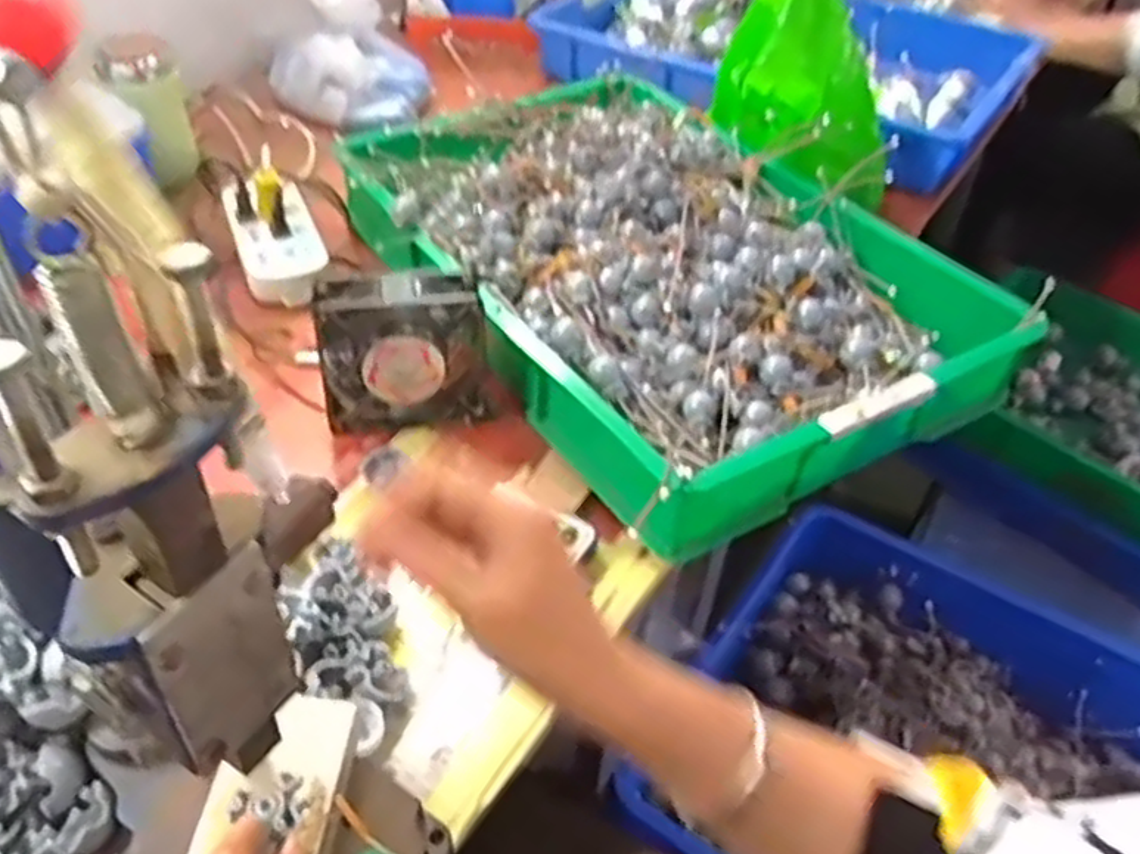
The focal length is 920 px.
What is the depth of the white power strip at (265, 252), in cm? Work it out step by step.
Edge pixels: (247, 180), (290, 308)
Real size: about 12.6 cm
Size in the image = sqrt((290 - 247)^2 + (308 - 180)^2) = 135 px
Distance from the camera = focal length * real size / size in the image = 920 * 12.6 / 135 = 85.9 cm
